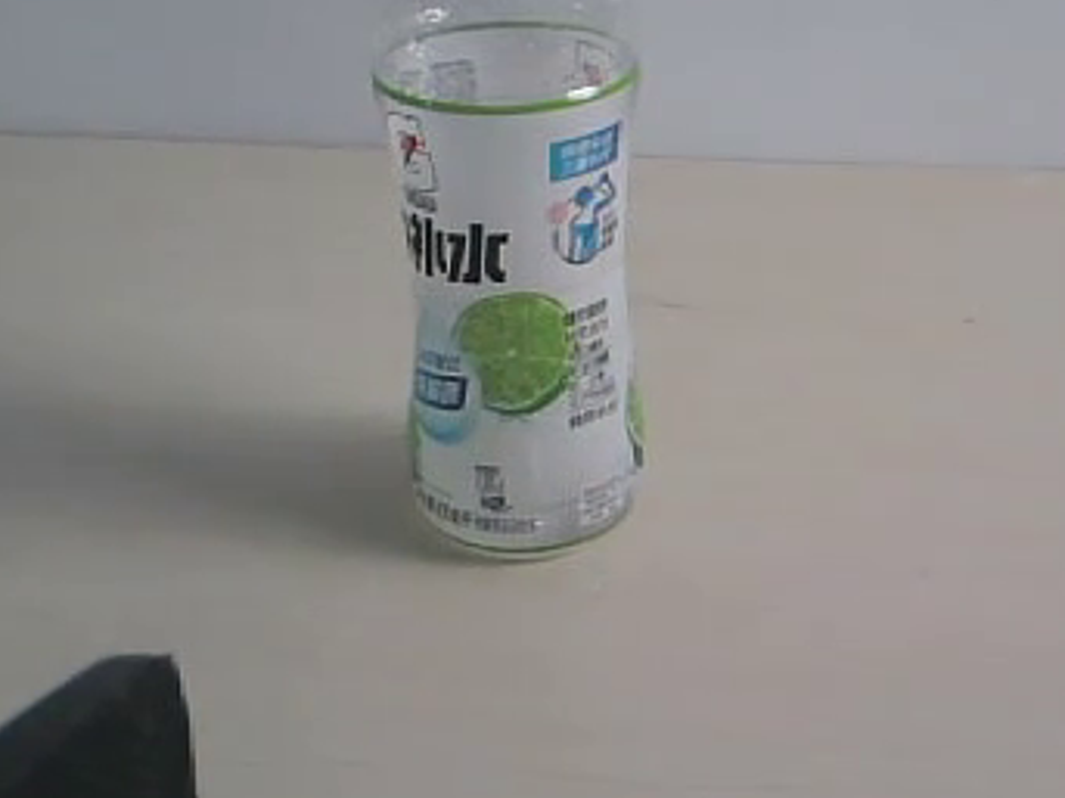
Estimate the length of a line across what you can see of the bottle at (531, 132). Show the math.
True size ≈ 6.2 cm
Edge pixels: (387, 134), (629, 132)
Size in pixels = √((629 - 387)² + (134 - 132)²) = 242 px
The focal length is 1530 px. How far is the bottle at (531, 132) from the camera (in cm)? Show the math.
Depth = focal length · true size / size in pixels = 1530 · 6.2 / 242 = 39.2 cm
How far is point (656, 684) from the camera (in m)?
0.402
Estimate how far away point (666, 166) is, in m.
0.702
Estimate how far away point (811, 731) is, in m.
0.387
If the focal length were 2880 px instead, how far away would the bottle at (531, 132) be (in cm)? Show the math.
Depth = focal length · true size / size in pixels = 2880 · 6.2 / 242 = 73.8 cm
